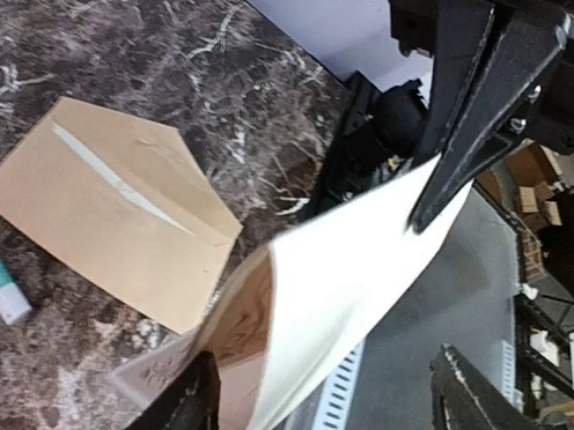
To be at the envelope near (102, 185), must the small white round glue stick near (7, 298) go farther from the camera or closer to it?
farther
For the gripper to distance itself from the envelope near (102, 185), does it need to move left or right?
right
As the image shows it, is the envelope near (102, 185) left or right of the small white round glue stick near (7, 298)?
right
